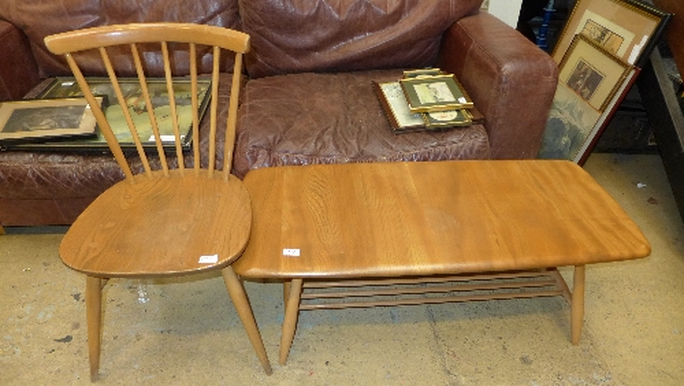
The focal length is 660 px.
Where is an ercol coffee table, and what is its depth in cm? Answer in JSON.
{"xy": [431, 234], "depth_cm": 140.3}
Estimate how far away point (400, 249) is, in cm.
136.3
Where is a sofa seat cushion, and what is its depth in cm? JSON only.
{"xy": [335, 125], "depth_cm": 178.2}
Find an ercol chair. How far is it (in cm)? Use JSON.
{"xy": [163, 185], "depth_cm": 154.7}
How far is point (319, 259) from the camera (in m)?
1.342
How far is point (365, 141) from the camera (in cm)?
173.6
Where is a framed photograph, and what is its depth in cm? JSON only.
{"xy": [134, 111], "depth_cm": 180.1}
